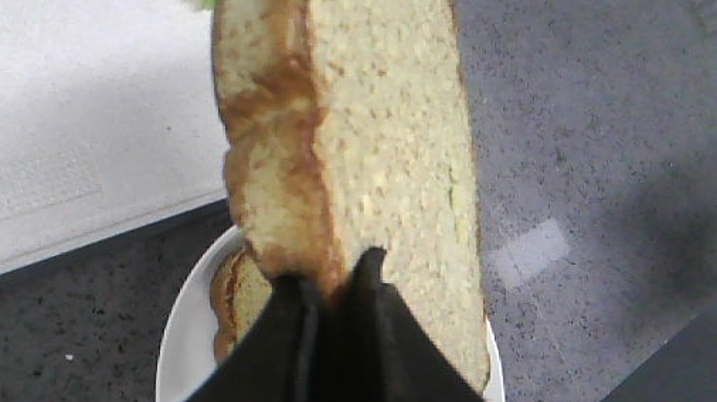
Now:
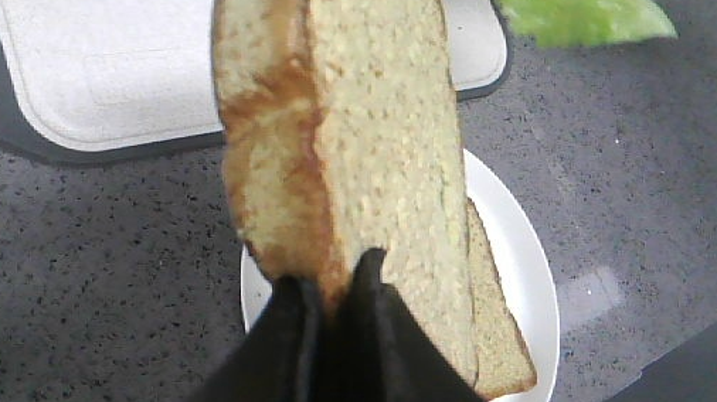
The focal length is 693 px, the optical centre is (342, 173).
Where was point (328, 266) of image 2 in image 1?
moved
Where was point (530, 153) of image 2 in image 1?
hidden
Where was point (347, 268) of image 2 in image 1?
moved
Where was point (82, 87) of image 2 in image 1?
out of view
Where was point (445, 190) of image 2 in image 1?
moved
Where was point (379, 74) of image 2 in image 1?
moved
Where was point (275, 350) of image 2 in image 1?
on the gripper
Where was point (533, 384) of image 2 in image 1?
out of view
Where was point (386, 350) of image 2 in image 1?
on the gripper
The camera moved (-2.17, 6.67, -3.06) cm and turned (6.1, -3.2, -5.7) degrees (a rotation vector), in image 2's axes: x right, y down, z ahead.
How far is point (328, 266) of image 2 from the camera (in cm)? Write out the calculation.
Same point in image 1: it moved, so can't triangulate
Estimated depth ~ 11.3 cm
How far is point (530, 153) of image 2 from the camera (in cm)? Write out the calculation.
Same point in image 1: hidden, so can't triangulate
Estimated depth ~ 44.7 cm
